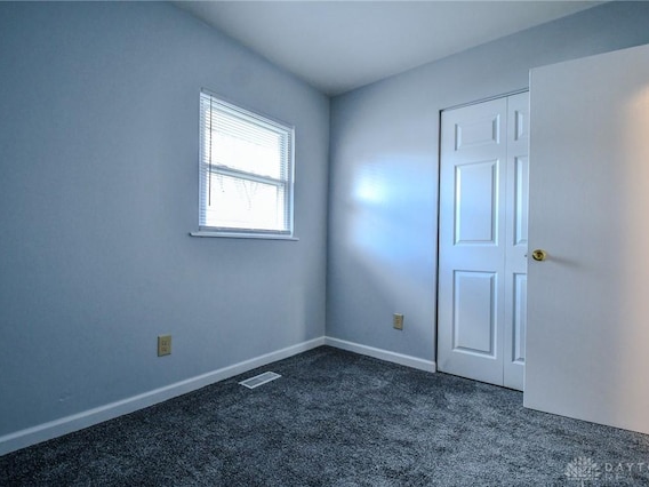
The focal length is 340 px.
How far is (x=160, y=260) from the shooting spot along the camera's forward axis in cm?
197

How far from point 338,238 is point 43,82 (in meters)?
2.19

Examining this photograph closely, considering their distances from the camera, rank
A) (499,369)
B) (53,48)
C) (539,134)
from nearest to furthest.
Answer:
(53,48) < (539,134) < (499,369)

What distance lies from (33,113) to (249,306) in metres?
1.59

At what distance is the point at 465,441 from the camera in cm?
158

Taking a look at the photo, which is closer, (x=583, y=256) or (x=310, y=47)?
(x=583, y=256)

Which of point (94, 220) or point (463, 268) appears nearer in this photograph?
point (94, 220)

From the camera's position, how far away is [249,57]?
2.45 m

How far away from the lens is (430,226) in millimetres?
2571

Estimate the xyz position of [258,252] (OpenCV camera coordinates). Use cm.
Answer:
(-48, 6, 254)

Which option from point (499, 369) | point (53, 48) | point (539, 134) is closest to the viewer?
point (53, 48)

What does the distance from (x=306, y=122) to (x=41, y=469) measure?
266 cm

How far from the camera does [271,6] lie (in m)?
1.99

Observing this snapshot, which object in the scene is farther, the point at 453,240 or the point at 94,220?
the point at 453,240

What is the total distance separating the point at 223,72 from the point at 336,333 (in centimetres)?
224

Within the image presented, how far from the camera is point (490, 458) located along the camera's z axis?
1.45 meters

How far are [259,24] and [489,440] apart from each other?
8.63ft

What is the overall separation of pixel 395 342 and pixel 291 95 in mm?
2148

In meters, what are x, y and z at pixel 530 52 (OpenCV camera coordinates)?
(1.29, -1.20, 2.15)

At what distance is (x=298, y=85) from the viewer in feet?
9.38

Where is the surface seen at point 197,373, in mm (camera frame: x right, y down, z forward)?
(-795, 811, 2157)

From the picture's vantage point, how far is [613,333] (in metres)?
1.68

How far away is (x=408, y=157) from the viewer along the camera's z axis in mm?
2689
